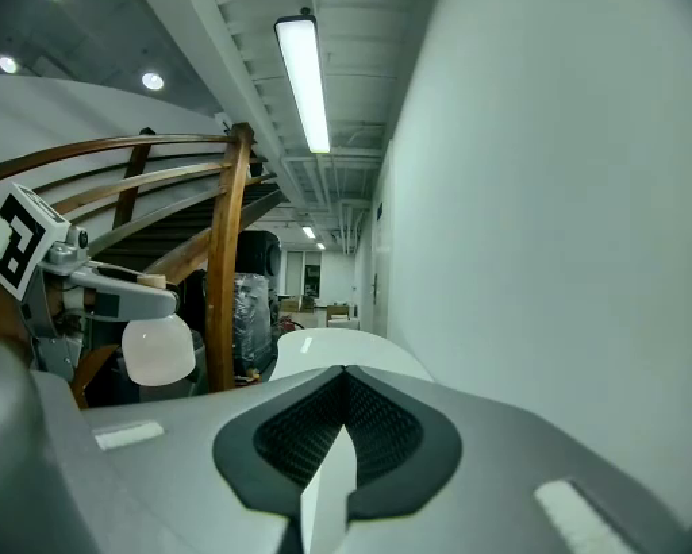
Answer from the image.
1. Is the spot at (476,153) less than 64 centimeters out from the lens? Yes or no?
yes
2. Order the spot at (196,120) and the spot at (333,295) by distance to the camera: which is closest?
the spot at (196,120)
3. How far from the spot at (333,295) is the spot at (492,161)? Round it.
386 centimeters
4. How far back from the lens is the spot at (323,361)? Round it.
75 centimeters
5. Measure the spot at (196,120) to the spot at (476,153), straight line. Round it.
374 centimeters
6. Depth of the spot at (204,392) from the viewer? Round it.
100 centimeters
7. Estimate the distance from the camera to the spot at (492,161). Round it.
34 centimeters
